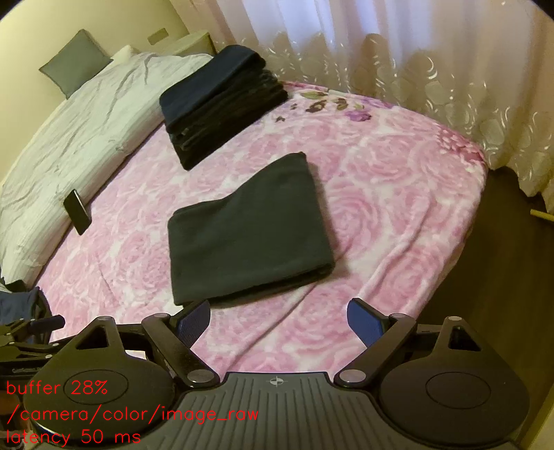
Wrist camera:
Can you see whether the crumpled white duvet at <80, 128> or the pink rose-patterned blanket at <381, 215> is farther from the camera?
crumpled white duvet
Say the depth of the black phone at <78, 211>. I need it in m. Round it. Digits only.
0.66
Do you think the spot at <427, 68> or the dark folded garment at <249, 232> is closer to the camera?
dark folded garment at <249, 232>
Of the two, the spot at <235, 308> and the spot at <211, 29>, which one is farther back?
spot at <211, 29>
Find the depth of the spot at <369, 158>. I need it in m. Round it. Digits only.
0.41
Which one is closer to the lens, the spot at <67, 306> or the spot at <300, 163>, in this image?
spot at <300, 163>
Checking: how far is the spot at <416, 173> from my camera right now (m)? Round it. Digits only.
0.37
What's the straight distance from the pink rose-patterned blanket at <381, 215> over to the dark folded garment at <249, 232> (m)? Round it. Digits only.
0.20
